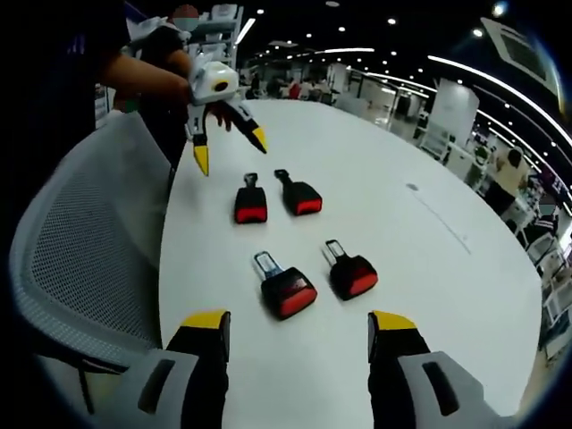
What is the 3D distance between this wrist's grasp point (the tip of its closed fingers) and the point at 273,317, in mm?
86

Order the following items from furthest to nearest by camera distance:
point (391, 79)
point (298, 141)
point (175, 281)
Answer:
point (391, 79), point (298, 141), point (175, 281)

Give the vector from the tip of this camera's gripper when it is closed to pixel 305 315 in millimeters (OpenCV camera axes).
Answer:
(11, 47, 74)

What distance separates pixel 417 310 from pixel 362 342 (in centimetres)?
10.4

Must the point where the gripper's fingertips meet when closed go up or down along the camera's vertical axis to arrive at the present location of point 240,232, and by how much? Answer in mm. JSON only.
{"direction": "up", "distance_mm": 45}

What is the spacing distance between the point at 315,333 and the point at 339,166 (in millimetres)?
422

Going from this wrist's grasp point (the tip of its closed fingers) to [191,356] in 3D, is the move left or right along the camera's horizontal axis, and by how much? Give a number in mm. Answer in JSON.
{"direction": "left", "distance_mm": 45}

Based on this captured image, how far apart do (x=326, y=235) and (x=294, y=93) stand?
562.3cm

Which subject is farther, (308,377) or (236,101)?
(236,101)

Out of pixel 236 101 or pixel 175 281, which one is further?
pixel 236 101

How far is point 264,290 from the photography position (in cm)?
20.0

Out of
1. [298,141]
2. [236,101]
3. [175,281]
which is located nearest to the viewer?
[175,281]

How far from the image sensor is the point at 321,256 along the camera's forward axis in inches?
10.45

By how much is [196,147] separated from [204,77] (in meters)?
0.117

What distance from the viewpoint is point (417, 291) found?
0.230m

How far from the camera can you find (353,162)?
0.531 m

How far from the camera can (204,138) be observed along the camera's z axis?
25.9cm

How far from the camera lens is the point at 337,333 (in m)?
0.185

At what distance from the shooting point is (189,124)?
248 millimetres

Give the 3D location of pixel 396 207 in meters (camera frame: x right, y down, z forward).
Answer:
(0.236, -0.032, 0.383)

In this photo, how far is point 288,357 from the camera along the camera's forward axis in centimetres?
16.2

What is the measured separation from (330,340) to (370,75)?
6.541 m

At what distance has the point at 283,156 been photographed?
49.1 cm

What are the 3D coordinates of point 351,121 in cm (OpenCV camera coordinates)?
(38.8, -65.6, 106.8)

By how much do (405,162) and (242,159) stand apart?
617 millimetres

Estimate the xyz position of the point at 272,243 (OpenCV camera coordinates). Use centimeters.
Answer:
(-2.9, 3.2, 27.2)

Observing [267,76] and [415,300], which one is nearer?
[415,300]
